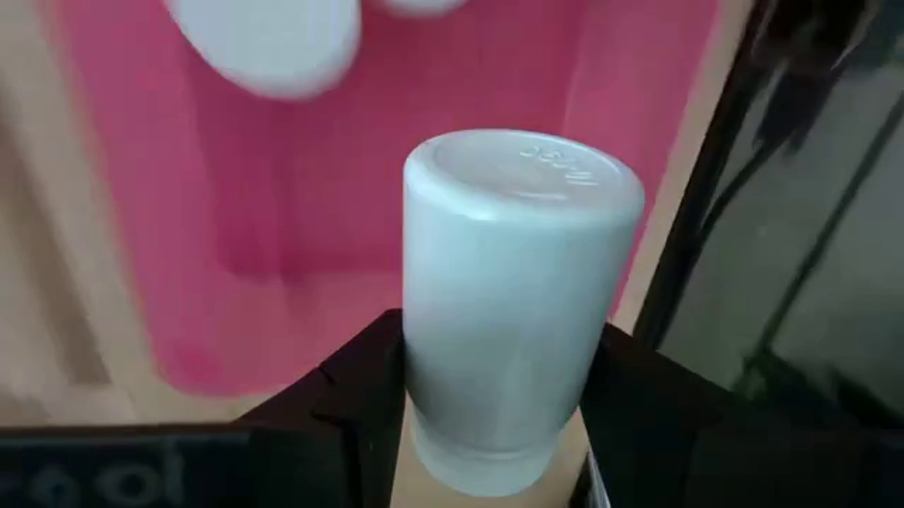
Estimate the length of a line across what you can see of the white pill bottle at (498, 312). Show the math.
Real size ≈ 3.7 cm
Edge pixels: (404, 312), (606, 314)
Apparent size = √((606 - 404)² + (314 - 312)²) = 202 px
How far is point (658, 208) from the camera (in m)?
0.276
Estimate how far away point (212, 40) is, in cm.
11.8
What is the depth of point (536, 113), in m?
0.223
